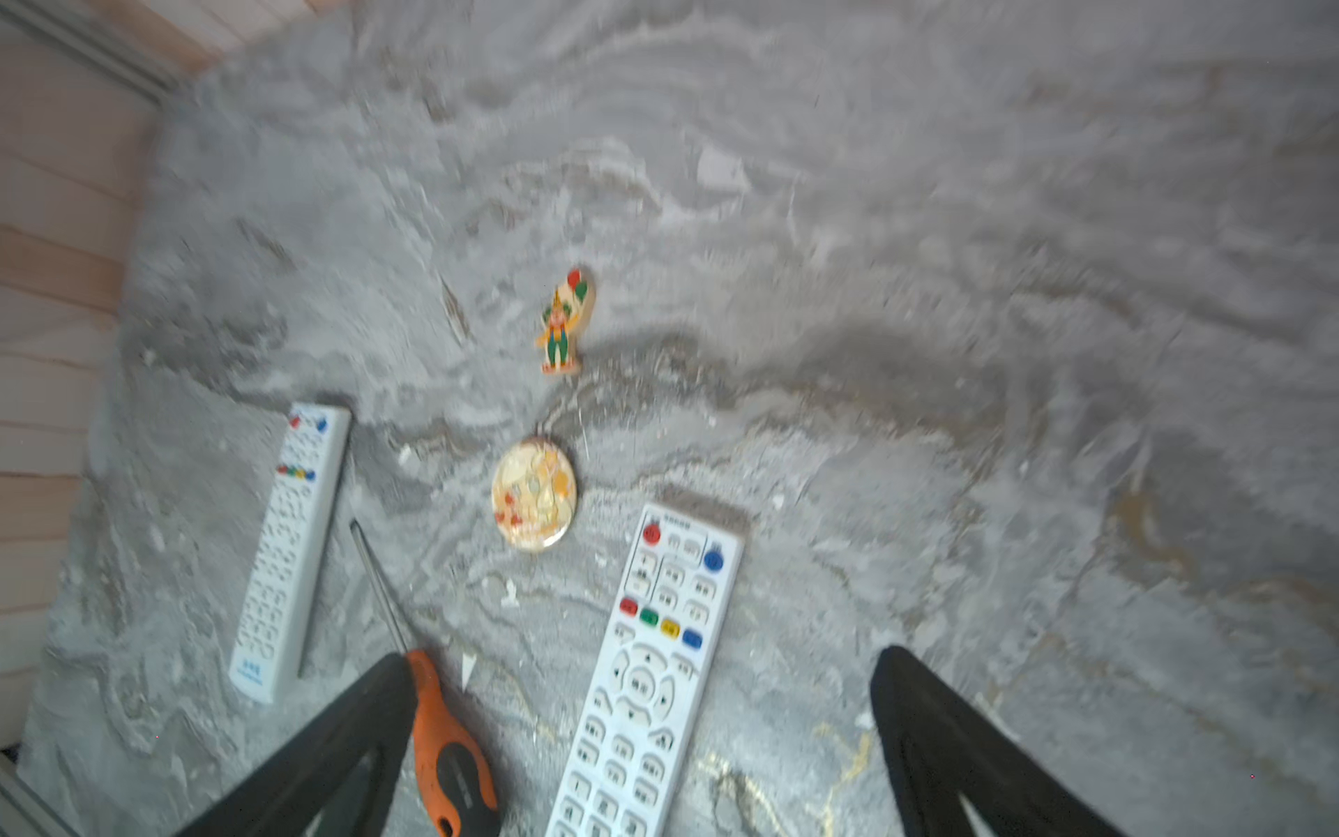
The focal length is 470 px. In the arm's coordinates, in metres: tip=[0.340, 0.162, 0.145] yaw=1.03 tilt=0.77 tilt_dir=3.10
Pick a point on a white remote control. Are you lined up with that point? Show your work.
White remote control: at (662, 635)
Where the gripper would land, going straight down: (755, 582)
Gap right in the picture ≈ -0.039 m
Gap up in the picture ≈ -0.020 m
Picture right, in the arm's axes = (cos(yaw), sin(yaw)) = (cos(1.03), sin(1.03)) = (0.515, 0.857)
Picture up, in the arm's axes = (-sin(yaw), cos(yaw)) = (-0.857, 0.515)
Move = gap right · picture right + gap up · picture up = -0.039 · (0.515, 0.857) + (-0.020) · (-0.857, 0.515) = (-0.003, -0.044) m
Target = tip + move = (0.340, 0.162) + (-0.003, -0.044) = (0.337, 0.118) m
Distance to move = √((-0.003)² + (-0.044)²) = 0.044 m
Lined up (within 0.02 m)? 0.044 ≥ 0.02, so no
